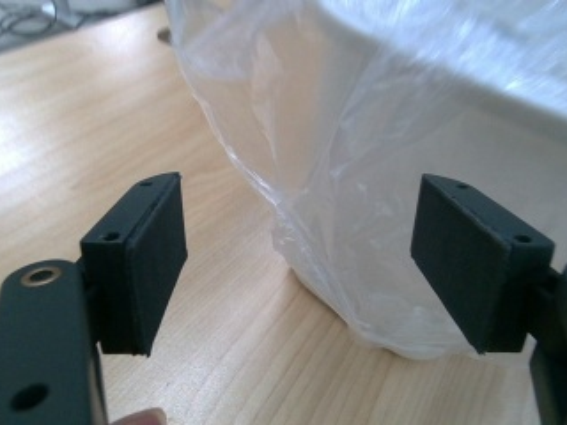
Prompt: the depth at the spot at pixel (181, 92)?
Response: 36.1 cm

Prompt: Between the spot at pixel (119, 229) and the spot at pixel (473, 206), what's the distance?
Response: 7.8 cm

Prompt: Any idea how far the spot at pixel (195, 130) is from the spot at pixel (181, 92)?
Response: 6.1 cm

